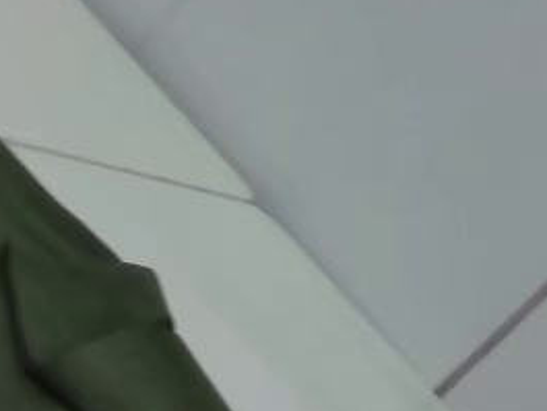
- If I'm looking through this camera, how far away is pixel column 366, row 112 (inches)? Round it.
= 36
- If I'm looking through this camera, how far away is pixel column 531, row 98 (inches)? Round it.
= 34
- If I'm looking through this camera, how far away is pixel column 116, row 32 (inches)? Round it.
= 40
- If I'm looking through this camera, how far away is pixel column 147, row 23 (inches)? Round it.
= 39
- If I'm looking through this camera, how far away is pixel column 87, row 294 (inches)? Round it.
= 21
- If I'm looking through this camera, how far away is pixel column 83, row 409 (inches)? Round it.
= 18
